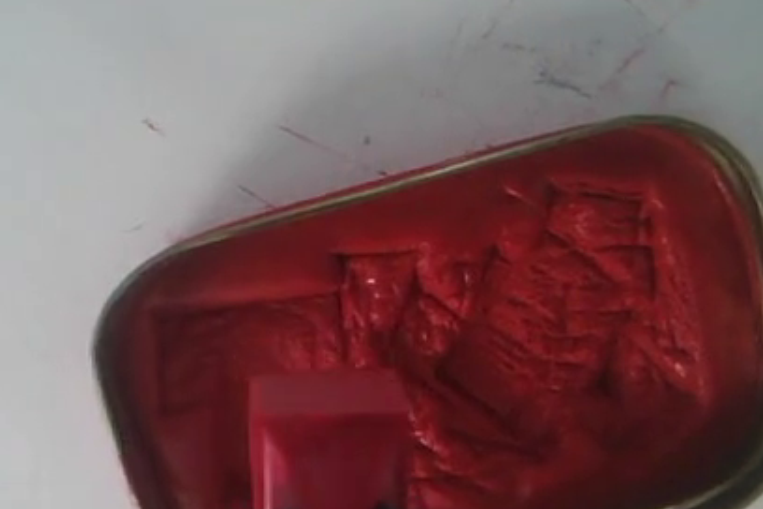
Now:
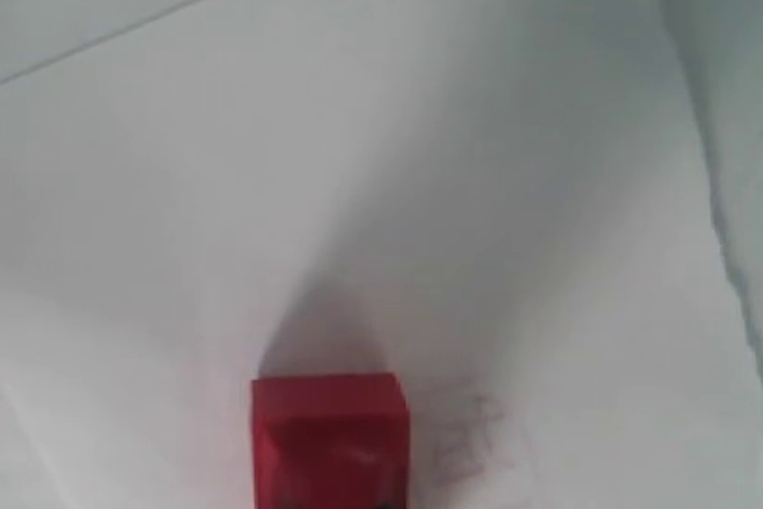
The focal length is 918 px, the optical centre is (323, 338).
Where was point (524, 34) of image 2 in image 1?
out of view
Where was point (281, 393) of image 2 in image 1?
moved
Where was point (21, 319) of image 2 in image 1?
out of view
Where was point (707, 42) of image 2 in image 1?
out of view
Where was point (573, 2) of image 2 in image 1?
out of view
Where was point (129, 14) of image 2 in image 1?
out of view
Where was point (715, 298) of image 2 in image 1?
out of view
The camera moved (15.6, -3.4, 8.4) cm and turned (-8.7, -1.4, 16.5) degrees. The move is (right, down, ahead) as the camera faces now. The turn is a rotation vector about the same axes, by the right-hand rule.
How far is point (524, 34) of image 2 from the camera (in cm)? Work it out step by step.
In image 1: out of view, so can't triangulate
Depth by eye ≈ 11.2 cm
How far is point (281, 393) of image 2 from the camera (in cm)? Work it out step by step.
In image 1: it moved, so can't triangulate
Depth by eye ≈ 12.0 cm
